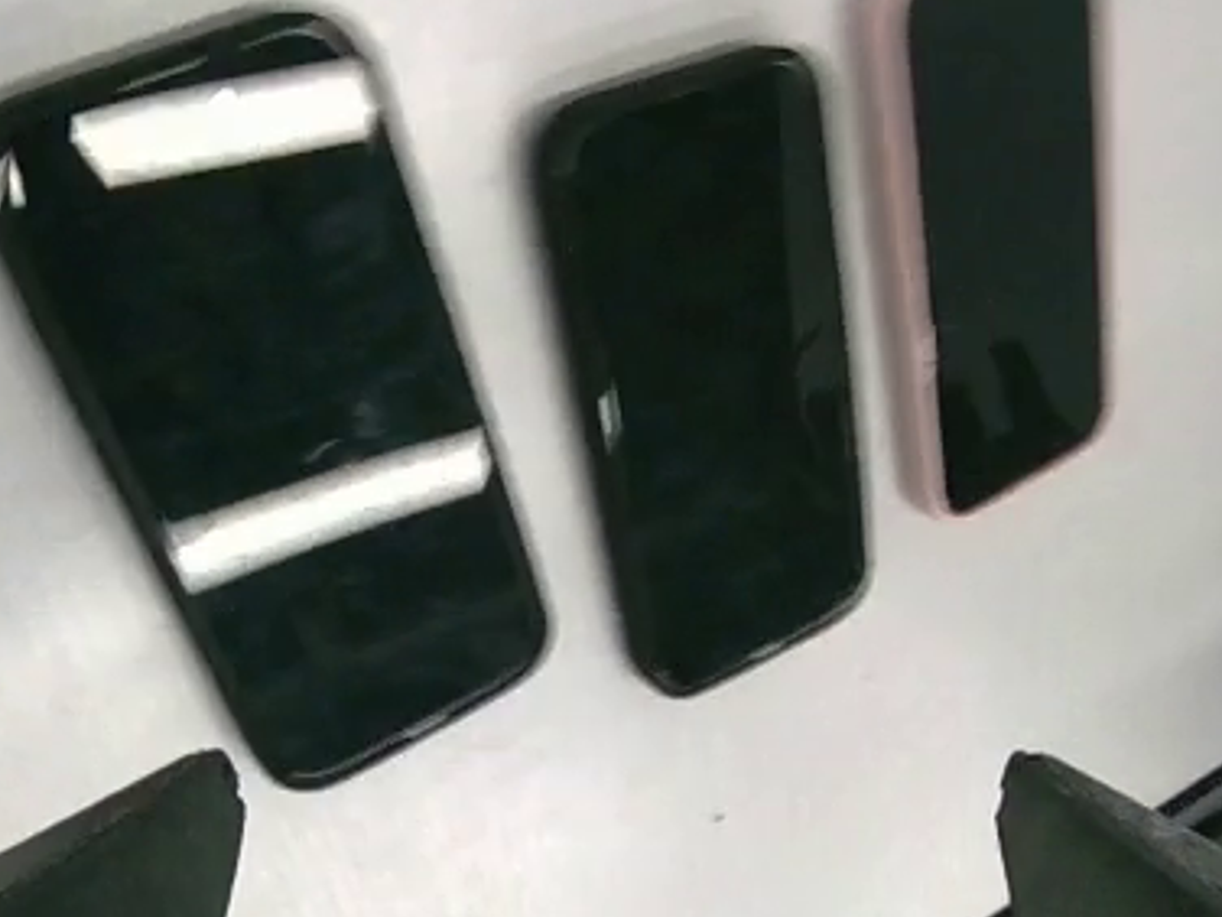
gripper aperture needed for the phone at (193, 203), in centimetres? Just the number.
Answer:
7
